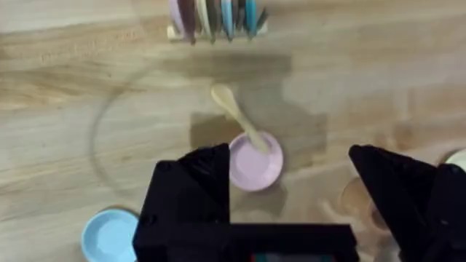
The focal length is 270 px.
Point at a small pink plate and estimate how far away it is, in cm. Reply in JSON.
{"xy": [256, 167], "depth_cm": 36.2}
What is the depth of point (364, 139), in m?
0.386
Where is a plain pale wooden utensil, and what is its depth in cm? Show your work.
Position in the image: (220, 92)
Endpoints: (214, 84), (268, 152)
Span in the image = √((268 − 214)² + (152 − 84)²) = 87 px
Physical span ≈ 11.8 cm
Depth = focal length × physical span ÷ span in the image = 270 × 11.8 ÷ 87 = 36.6 cm
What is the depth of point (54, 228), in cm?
34.4
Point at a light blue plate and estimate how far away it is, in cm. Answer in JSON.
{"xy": [109, 230], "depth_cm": 34.9}
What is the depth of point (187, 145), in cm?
35.6
